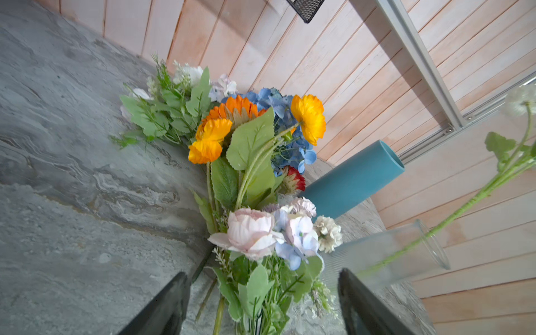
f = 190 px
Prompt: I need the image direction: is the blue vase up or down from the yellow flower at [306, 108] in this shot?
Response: down

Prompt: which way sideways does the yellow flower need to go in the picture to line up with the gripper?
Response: left

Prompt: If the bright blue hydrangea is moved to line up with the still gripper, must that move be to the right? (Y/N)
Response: N

